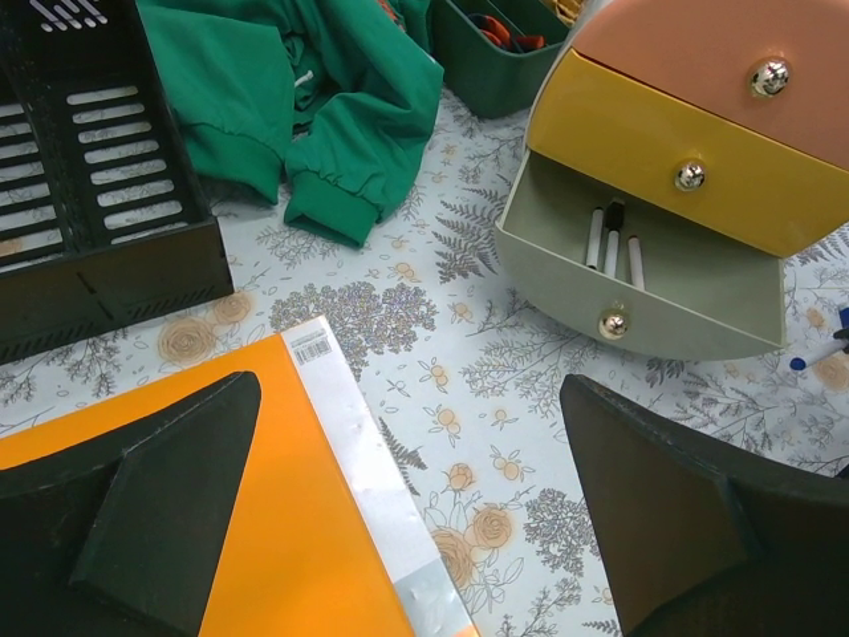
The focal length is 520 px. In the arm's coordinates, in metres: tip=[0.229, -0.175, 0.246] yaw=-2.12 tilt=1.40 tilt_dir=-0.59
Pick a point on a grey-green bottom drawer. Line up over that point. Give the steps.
Grey-green bottom drawer: at (711, 301)
Where the gripper would land: (343, 514)
Offset right in the picture ≈ 0.282 m
Offset up in the picture ≈ 0.167 m
Picture right, in the arm's axes = (cos(yaw), sin(yaw)) = (cos(-2.12), sin(-2.12)) = (-0.522, -0.853)
Picture up, in the arm's axes = (-sin(yaw), cos(yaw)) = (0.853, -0.522)
Move = offset right × picture right + offset up × picture up = 0.282 × (-0.522, -0.853) + 0.167 × (0.853, -0.522) = (-0.005, -0.328) m
Goal = tip + move = (0.229, -0.175) + (-0.005, -0.328) = (0.224, -0.503) m
Length of the move = √((-0.005)² + (-0.328)²) = 0.328 m
Already lined up (within 0.02 m)? 0.328 ≥ 0.02, so no
